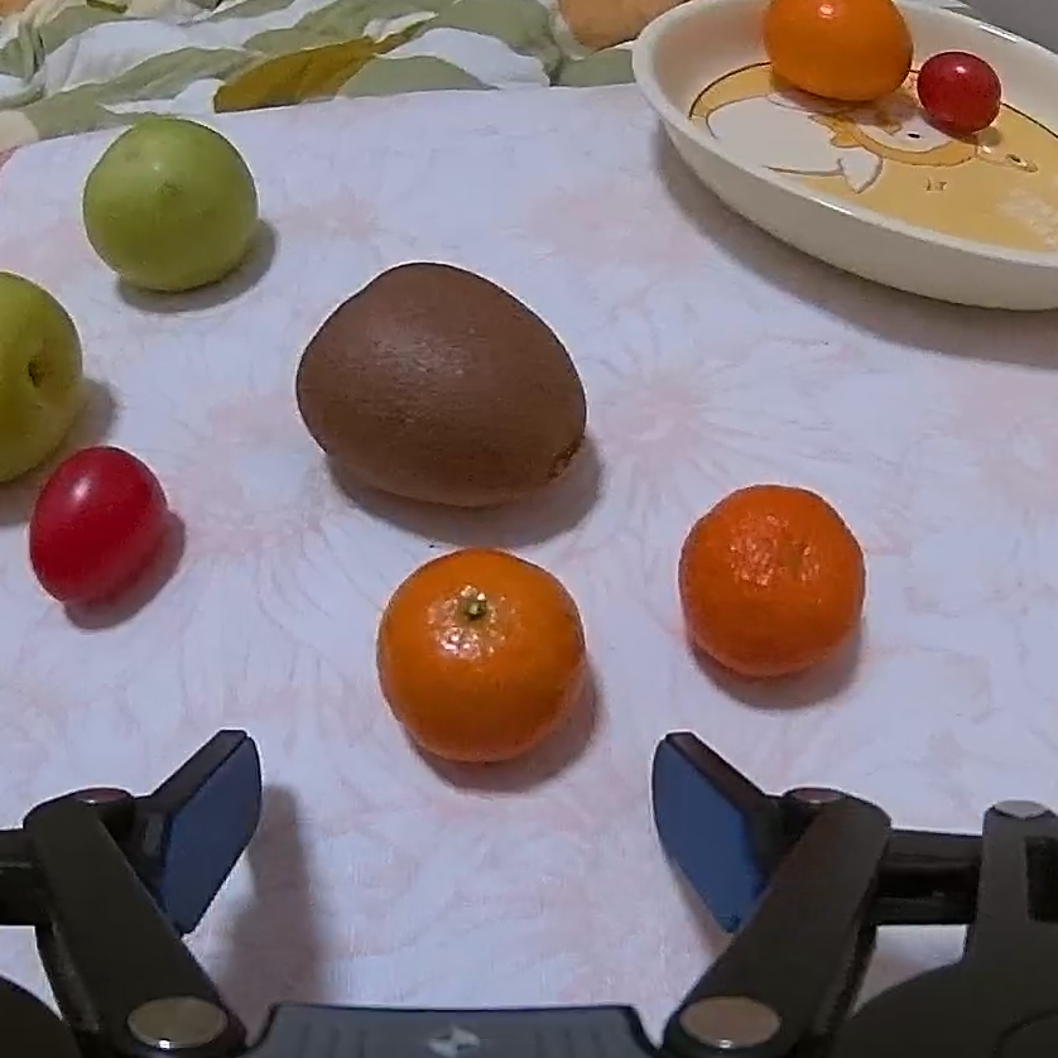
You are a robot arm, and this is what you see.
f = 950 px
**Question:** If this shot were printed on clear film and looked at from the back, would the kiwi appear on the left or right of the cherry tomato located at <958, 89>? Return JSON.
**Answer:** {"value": "right"}

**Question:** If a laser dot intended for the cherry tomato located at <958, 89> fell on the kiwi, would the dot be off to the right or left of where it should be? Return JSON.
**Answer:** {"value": "left"}

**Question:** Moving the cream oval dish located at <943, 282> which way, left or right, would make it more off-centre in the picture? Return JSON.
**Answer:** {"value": "right"}

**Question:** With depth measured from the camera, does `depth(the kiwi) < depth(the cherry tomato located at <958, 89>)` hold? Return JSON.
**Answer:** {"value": "yes"}

